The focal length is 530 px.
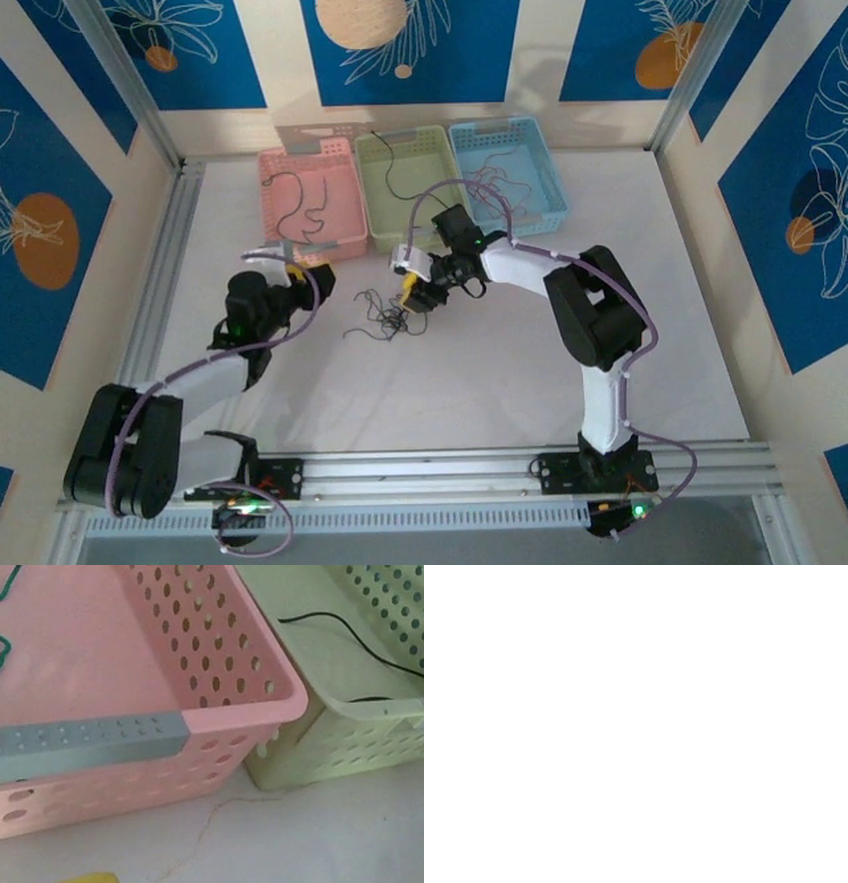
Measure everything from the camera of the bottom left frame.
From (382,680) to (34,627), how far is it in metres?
0.26

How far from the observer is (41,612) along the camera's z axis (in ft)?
1.03

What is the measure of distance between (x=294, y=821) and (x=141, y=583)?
174 mm

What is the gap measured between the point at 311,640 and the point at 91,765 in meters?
0.27

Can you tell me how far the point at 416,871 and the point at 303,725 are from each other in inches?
4.85

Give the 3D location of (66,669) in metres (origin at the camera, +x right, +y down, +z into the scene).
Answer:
(-0.077, -0.030, 0.293)

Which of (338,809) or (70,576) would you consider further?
(70,576)

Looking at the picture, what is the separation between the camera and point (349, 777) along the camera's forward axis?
1.070 feet

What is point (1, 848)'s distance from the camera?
224 mm

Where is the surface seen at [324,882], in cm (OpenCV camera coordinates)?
(5.8, 8.1, 27.0)

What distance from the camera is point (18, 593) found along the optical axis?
0.32 meters

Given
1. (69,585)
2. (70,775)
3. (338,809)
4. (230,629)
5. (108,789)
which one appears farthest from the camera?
(69,585)

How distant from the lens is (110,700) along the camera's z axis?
29.0 centimetres

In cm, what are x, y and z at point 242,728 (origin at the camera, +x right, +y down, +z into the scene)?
(1.2, 0.2, 20.8)

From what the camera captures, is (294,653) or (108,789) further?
(294,653)

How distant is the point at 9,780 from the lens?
16.4 centimetres

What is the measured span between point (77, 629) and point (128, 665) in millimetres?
37

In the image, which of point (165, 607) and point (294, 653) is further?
point (165, 607)

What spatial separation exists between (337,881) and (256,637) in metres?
0.13

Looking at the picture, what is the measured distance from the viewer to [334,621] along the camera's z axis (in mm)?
436

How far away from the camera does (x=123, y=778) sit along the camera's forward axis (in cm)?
21.7

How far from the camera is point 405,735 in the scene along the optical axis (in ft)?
0.93

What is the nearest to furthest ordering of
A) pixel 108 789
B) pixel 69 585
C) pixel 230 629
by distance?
pixel 108 789 < pixel 230 629 < pixel 69 585
